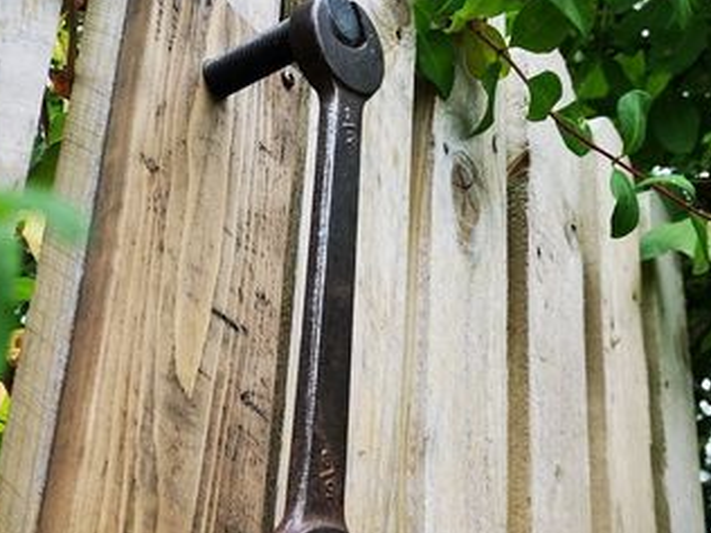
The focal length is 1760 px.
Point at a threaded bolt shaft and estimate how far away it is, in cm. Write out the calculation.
Location: (250, 61)
Endpoints: (208, 86), (289, 32)
Apparent size = √((289 − 208)² + (86 − 32)²) = 97 px
Physical size ≈ 4.1 cm
Distance from the camera = focal length × physical size / apparent size = 1760 × 4.1 / 97 = 74.4 cm
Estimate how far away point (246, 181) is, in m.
0.781
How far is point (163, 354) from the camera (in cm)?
71.4
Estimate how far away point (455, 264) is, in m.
0.980
